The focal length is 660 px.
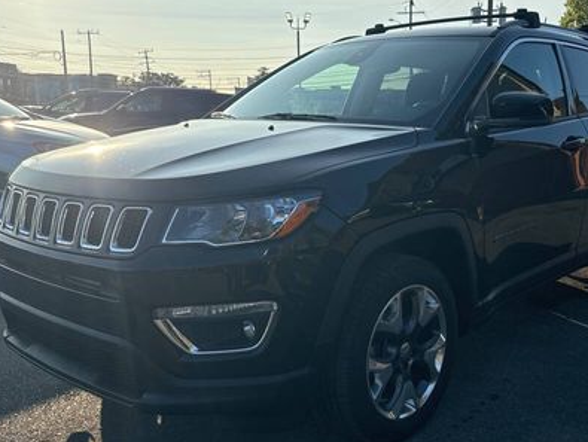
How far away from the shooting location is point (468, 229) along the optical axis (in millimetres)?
2972

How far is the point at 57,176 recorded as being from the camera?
9.01ft

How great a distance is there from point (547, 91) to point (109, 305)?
2.68m

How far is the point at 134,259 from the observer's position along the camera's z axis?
232 cm

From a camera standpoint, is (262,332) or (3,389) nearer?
(262,332)

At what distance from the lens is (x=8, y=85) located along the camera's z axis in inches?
3054

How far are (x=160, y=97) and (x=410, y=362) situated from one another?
11522 millimetres

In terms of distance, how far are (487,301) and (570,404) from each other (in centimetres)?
67

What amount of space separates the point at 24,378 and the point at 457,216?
8.17 feet

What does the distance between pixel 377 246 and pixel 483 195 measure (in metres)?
0.79

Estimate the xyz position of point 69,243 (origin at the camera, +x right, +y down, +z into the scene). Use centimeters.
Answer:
(-83, 9, 257)

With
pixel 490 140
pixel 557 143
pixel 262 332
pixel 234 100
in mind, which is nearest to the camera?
pixel 262 332

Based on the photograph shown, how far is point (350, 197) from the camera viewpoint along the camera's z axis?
2.48 metres

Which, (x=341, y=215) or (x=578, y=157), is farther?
(x=578, y=157)

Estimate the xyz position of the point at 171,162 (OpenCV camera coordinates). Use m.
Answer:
(-0.46, -0.22, 2.59)

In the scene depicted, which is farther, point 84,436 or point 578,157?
point 578,157

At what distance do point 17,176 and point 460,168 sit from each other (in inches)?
78.1

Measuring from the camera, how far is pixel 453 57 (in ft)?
11.0

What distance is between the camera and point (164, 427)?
3.11m

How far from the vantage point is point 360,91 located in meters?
3.53

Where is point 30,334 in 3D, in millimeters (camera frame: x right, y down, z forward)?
(-1100, 478, 2893)

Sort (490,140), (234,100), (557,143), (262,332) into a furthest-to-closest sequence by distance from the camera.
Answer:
(234,100) > (557,143) > (490,140) > (262,332)

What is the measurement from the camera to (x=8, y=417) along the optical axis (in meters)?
3.29
